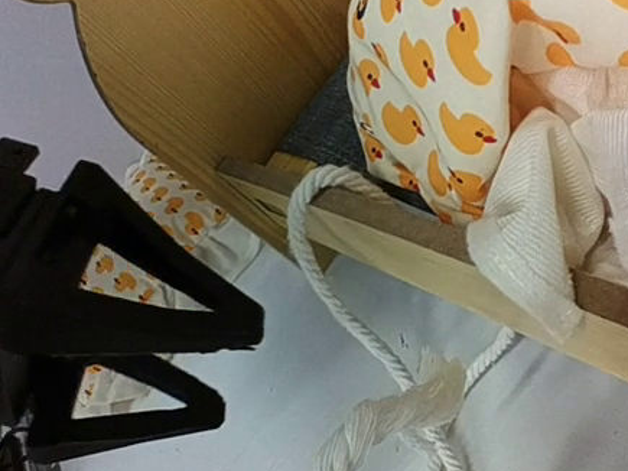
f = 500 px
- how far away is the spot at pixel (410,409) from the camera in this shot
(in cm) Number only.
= 11.0
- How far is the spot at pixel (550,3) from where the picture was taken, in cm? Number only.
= 8.2
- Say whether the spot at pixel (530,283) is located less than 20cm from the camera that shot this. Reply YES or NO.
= YES.
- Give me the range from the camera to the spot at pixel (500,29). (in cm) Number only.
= 9.1
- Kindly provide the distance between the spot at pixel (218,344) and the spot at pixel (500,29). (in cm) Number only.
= 11.3
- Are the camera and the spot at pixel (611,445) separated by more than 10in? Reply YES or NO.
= NO.
